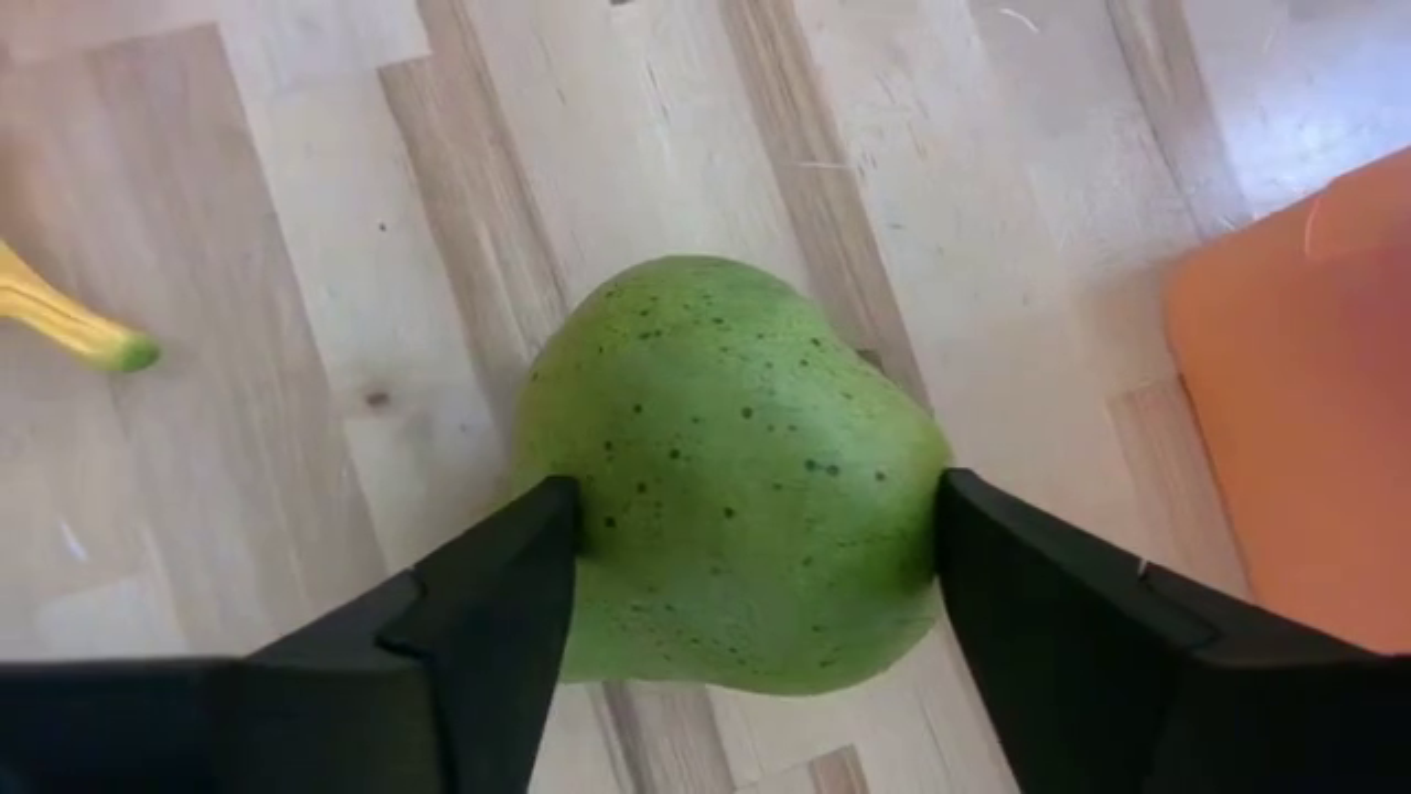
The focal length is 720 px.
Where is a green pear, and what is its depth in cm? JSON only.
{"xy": [752, 453], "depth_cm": 9.6}
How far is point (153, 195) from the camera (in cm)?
15.7
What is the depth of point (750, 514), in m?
0.096
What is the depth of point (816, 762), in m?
0.168
